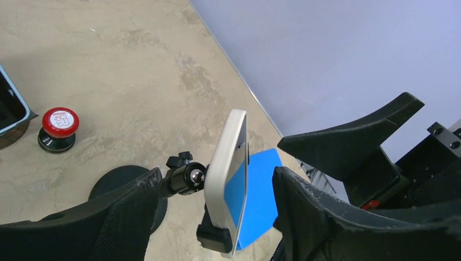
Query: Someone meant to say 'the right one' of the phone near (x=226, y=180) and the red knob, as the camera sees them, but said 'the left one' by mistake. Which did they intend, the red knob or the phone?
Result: the phone
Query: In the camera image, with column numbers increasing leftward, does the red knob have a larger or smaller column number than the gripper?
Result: larger
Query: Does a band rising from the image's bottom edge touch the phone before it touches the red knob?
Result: yes
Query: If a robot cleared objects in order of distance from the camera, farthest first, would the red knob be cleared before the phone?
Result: yes
